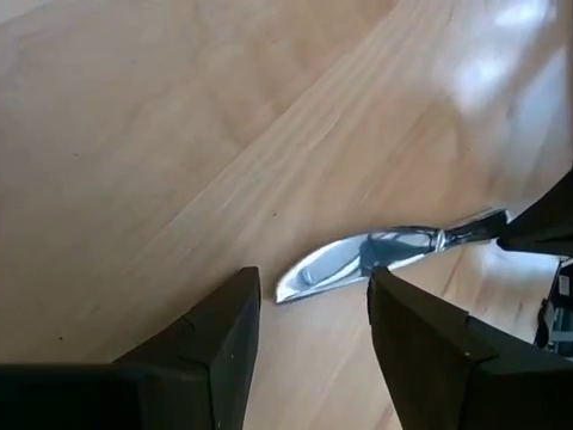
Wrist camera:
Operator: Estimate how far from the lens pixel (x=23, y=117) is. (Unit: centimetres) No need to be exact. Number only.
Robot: 8
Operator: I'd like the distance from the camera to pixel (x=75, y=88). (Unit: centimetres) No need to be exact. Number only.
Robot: 8
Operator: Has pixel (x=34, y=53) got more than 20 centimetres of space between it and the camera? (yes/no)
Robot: no
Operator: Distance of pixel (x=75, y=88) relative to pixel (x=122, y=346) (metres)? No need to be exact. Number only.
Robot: 0.06
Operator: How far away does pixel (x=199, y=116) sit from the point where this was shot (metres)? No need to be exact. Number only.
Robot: 0.10
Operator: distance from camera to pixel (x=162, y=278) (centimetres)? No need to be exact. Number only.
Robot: 10
